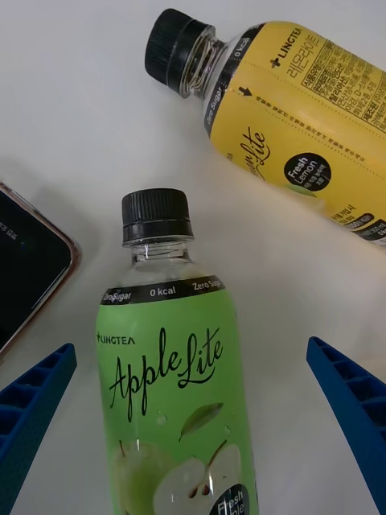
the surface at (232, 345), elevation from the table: 2.0 inches.
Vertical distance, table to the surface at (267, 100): 2.3 inches.
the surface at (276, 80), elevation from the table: 2.4 inches.
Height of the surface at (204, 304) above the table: 2.3 inches.
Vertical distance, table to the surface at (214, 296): 2.1 inches.
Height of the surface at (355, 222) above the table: 1.4 inches.
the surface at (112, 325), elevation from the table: 2.2 inches.
